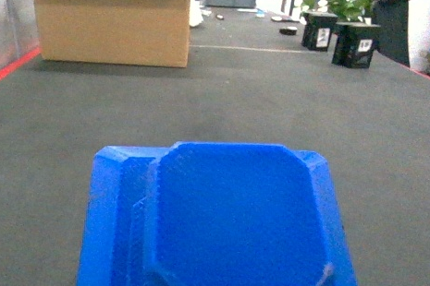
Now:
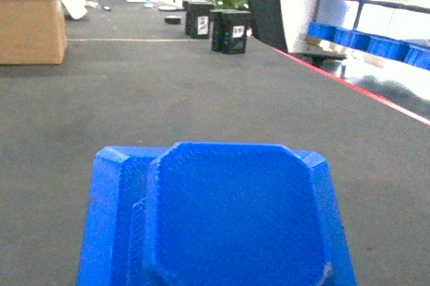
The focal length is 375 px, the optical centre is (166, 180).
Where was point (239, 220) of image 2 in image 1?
on the gripper
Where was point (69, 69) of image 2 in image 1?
[194, 73]
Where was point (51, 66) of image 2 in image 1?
[177, 69]
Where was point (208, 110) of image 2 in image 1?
[335, 122]
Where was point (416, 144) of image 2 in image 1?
out of view
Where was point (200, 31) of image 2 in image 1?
[319, 44]
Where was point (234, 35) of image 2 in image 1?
[359, 49]
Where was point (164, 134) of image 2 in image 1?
[293, 141]
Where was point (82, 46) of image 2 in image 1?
[202, 52]
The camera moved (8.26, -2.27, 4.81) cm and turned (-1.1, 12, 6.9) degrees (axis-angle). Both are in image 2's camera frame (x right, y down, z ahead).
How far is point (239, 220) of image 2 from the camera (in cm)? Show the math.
Same point in image 1: it moves with the camera, so can't triangulate
Depth: about 6.4 cm
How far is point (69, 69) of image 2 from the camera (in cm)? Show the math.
Same point in image 1: (194, 73)
Lens distortion: small
Without the rotation = (194, 73) rotated by (1.1, -12, -6.9) degrees = (101, 66)
Disparity in x = 101 - 69 = 32 px
Pixels from centre = 101 - 166 = -65 px
Depth = (focal length * move right - pixels from centre * move ahead) / disparity = (375 * 8.26 - (-65) * 4.81) / 32 = (3097.5 - (-312.65)) / 32 = 3410.15 / 32 = 106.6 cm
